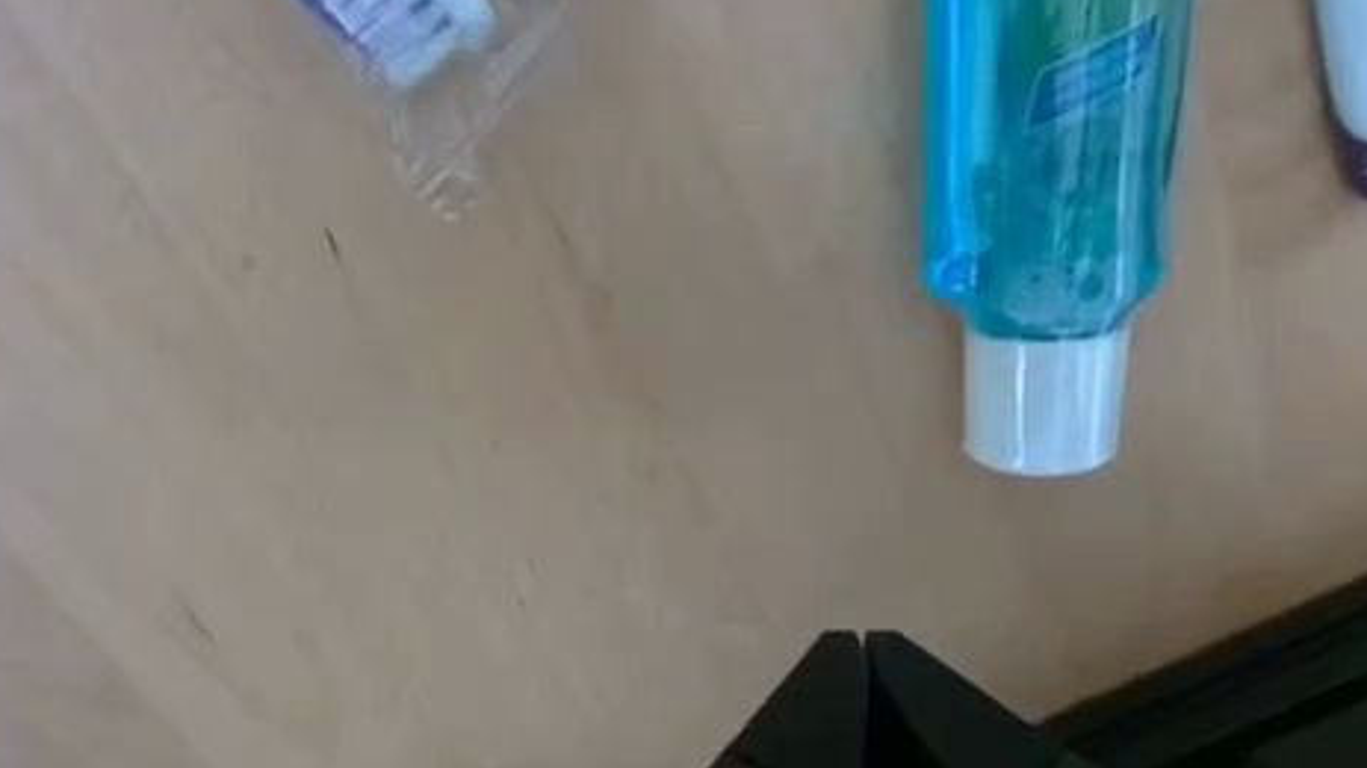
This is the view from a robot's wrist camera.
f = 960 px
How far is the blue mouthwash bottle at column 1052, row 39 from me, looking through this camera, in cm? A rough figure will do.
10 cm

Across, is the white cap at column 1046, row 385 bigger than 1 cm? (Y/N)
Y

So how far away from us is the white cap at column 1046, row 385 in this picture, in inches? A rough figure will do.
5 in

